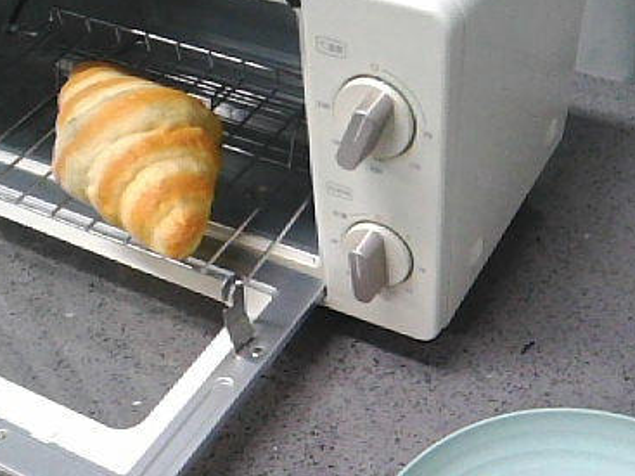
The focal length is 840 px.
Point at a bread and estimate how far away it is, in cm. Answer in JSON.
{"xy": [139, 142], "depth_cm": 39.7}
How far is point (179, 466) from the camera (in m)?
0.368
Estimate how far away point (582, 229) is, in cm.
53.6
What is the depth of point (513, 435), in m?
0.400
